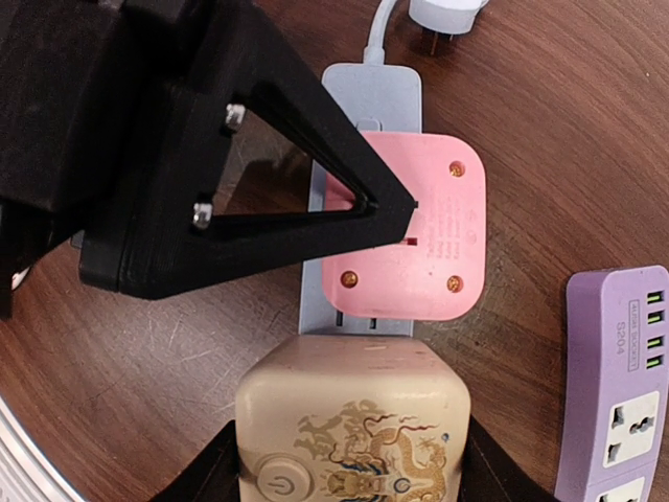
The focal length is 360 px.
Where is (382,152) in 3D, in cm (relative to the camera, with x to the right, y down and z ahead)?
(1.5, -3.4, 12.1)

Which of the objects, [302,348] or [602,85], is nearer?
[302,348]

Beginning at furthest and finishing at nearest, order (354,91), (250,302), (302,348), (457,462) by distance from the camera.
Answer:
(250,302), (354,91), (302,348), (457,462)

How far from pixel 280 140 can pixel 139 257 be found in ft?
0.403

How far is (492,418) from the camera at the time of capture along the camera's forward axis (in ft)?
0.490

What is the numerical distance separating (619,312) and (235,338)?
0.179 m

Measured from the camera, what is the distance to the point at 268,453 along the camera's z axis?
7.0 centimetres

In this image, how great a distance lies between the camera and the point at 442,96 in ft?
0.546

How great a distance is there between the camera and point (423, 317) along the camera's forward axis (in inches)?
4.51

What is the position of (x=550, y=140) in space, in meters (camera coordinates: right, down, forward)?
(0.112, -0.057, 0.160)

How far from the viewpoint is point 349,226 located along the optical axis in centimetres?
9.7

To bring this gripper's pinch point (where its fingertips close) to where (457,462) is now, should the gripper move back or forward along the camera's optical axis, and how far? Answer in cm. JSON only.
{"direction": "back", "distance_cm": 2.2}

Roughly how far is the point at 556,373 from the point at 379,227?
12.8 cm

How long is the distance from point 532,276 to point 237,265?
0.459ft

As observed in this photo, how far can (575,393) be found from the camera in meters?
0.137

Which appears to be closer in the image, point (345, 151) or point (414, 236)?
point (345, 151)

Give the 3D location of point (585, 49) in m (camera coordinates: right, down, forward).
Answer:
(0.157, -0.127, 0.163)

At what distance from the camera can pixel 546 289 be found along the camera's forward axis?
15.3cm

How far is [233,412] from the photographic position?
16.0 centimetres

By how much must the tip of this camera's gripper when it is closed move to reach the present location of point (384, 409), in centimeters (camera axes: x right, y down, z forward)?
(0.8, -2.0, -2.1)

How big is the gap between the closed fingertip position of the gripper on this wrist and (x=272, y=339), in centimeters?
7.8

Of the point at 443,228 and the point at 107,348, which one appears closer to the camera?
the point at 443,228

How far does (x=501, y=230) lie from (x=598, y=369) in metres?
0.080

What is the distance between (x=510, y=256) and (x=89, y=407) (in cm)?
25.5

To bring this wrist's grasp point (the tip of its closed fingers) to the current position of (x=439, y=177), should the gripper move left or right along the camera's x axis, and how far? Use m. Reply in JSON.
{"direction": "right", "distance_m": 0.033}

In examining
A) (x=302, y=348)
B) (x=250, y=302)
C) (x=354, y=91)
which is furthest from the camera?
(x=250, y=302)

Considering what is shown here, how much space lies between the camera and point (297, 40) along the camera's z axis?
0.578 feet
